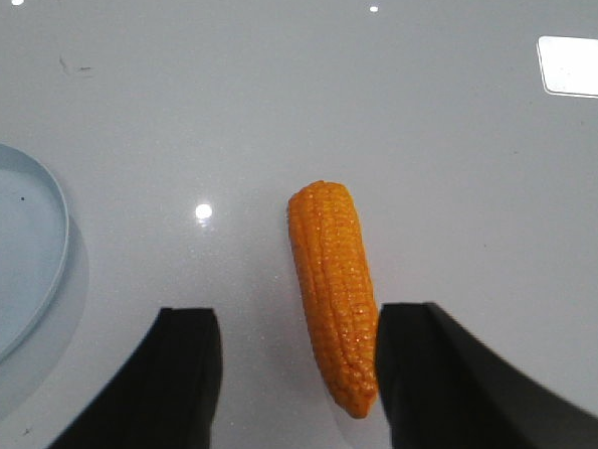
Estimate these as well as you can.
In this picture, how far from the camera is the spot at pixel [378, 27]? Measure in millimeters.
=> 439 millimeters
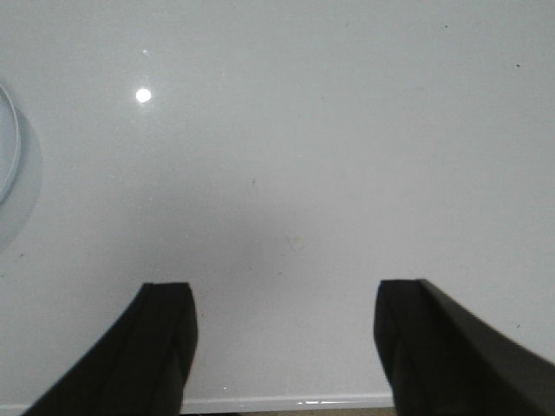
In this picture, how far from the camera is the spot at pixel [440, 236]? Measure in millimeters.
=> 371 millimeters
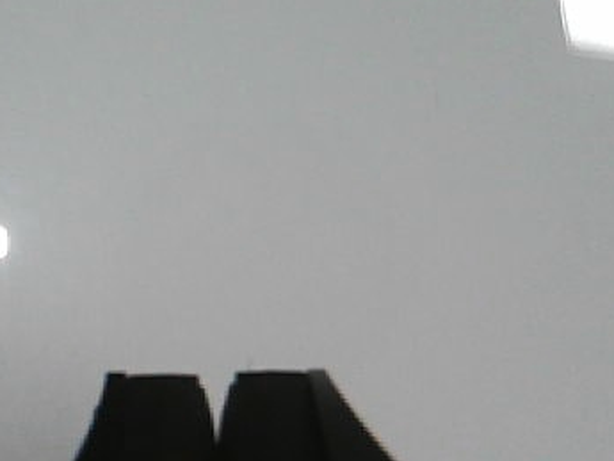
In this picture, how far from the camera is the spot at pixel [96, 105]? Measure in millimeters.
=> 465 millimeters
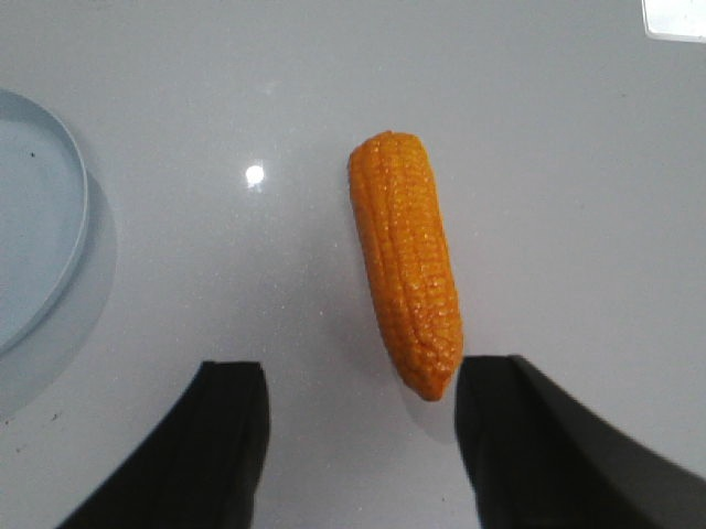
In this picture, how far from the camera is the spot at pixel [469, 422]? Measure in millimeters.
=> 99 millimeters
